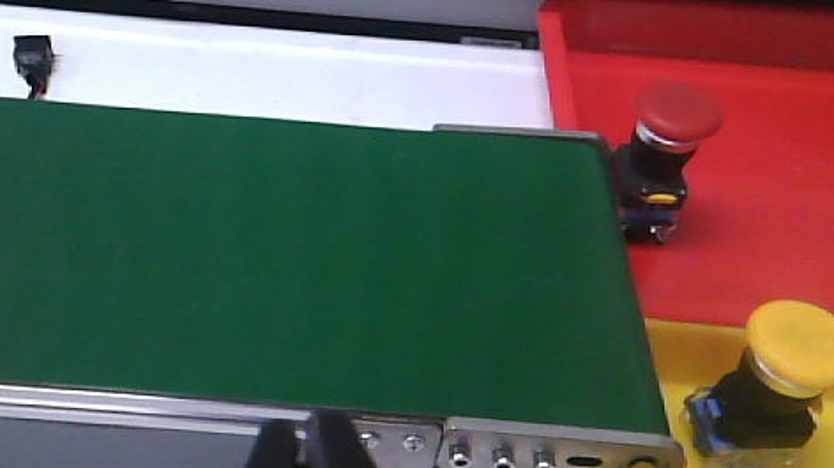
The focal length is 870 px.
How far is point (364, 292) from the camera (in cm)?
32.8
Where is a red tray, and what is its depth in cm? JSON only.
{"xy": [774, 223], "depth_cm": 45.5}
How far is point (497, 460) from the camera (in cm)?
29.4
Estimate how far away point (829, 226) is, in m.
0.454
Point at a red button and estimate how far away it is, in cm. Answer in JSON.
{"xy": [677, 110], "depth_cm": 39.3}
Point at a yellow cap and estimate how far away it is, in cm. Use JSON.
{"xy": [806, 352], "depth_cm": 30.7}
